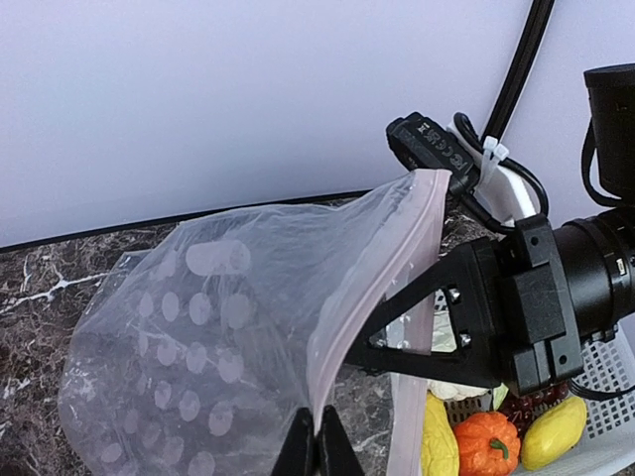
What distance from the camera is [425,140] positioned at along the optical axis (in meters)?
0.158

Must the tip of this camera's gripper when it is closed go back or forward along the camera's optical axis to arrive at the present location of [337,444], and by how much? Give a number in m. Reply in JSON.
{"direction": "back", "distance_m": 0.023}

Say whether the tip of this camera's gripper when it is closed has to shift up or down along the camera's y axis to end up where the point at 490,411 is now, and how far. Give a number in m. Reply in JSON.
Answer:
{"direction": "down", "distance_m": 0.126}

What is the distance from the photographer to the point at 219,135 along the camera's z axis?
1.502ft

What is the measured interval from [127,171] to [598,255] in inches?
20.39

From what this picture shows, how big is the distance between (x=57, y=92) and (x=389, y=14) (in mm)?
462

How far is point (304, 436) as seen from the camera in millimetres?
73

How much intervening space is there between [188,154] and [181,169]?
0.086ft

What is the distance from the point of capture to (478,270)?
13.2 cm

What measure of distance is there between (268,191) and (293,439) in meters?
0.506

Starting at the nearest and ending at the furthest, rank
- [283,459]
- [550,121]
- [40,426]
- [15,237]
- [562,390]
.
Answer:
[283,459]
[40,426]
[562,390]
[15,237]
[550,121]

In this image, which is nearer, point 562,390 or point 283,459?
point 283,459

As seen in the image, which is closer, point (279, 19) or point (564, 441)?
point (564, 441)

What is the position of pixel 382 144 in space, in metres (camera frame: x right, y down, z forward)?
(0.129, -0.167, 0.575)

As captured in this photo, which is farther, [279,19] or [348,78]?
[348,78]

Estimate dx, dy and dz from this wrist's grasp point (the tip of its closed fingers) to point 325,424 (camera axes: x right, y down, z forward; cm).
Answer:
(0.2, -0.7, -1.5)

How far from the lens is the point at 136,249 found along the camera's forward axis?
440 millimetres

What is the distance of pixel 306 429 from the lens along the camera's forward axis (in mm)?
76

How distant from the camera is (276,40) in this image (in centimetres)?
38.9

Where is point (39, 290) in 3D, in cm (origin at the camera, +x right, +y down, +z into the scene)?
(-37.0, 6.9, 36.1)

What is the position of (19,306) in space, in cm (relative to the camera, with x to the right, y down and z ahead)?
(-39.0, 9.1, 33.6)

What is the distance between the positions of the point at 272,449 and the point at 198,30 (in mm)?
431

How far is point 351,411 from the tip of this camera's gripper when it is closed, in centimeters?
27.1

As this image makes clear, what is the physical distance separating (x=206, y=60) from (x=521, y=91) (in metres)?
0.592

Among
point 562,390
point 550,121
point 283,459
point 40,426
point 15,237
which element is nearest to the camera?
point 283,459

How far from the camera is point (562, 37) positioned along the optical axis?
43.3 centimetres

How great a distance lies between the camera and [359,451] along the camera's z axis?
0.294m
